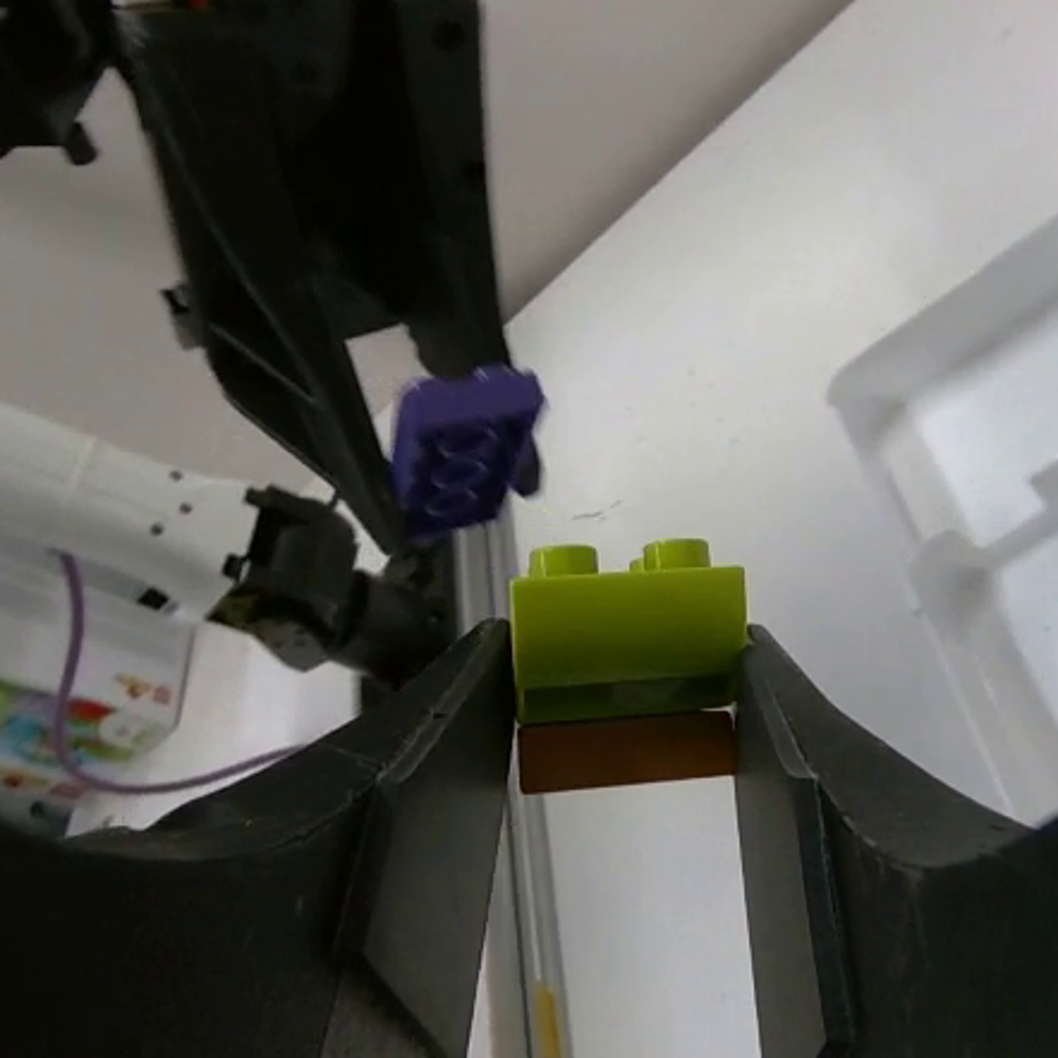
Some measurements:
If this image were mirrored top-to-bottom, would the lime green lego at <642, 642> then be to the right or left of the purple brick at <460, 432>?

right

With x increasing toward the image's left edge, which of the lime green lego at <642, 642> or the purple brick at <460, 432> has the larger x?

the purple brick

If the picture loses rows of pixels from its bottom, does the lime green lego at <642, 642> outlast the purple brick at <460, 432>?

no

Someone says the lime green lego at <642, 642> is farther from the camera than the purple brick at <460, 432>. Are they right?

no

